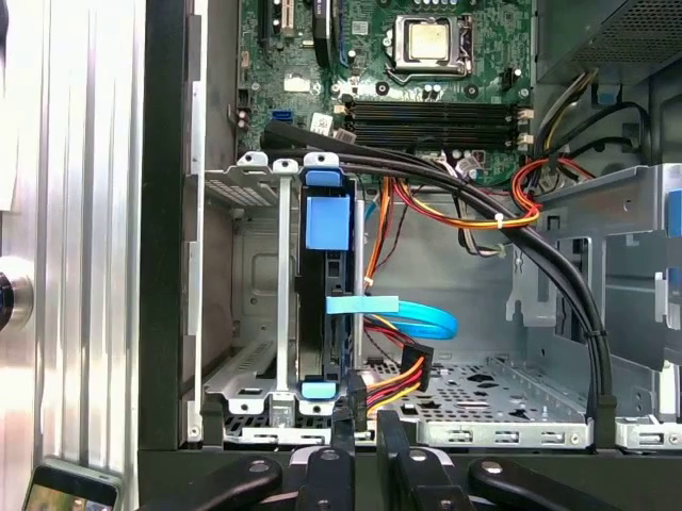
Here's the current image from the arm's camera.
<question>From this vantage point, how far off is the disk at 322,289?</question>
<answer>0.213 m</answer>
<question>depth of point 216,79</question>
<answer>0.292 m</answer>
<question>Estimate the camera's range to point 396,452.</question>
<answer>0.115 m</answer>
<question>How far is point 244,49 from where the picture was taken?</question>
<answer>0.349 m</answer>
